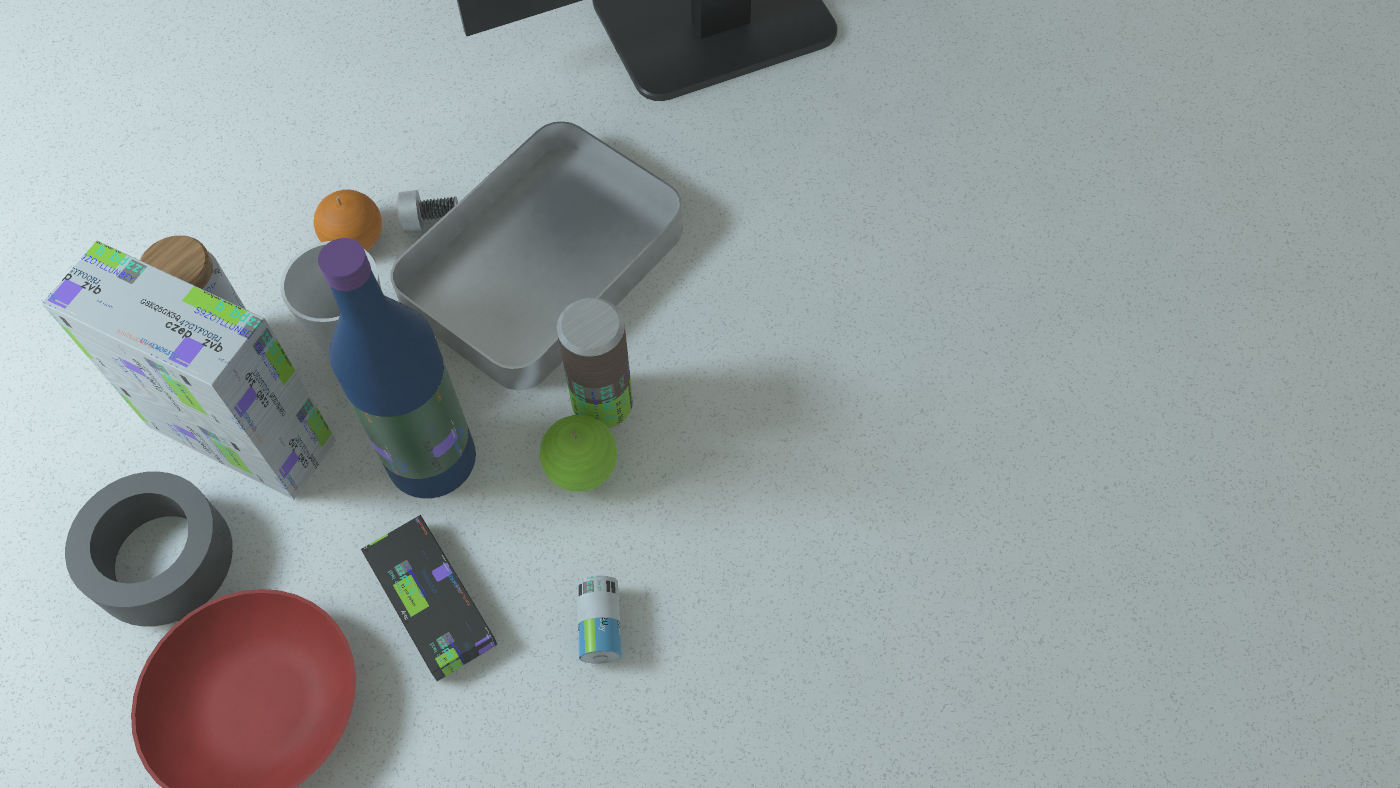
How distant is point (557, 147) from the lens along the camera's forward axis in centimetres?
123.4

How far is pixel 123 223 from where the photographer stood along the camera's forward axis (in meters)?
1.199

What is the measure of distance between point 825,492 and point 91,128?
2.649 ft

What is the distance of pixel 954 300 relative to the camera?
115.3 centimetres

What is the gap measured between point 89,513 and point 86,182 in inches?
15.06

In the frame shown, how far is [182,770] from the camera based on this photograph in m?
0.942

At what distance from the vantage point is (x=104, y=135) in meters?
1.249

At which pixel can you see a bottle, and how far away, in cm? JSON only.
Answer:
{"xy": [395, 379], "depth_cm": 89.6}

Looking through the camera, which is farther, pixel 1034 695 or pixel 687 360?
pixel 687 360

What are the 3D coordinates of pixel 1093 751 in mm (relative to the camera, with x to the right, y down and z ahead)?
(298, 271, 962)

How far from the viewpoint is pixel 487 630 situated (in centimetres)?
98.6

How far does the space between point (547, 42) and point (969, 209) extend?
1.519 ft

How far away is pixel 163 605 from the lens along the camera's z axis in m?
0.984

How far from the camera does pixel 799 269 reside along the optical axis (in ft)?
3.839

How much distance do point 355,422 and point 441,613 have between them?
8.06 inches

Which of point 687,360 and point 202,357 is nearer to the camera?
point 202,357

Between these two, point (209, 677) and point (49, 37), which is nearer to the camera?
point (209, 677)

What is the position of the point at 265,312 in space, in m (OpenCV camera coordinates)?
(-0.394, -0.074, 1.151)
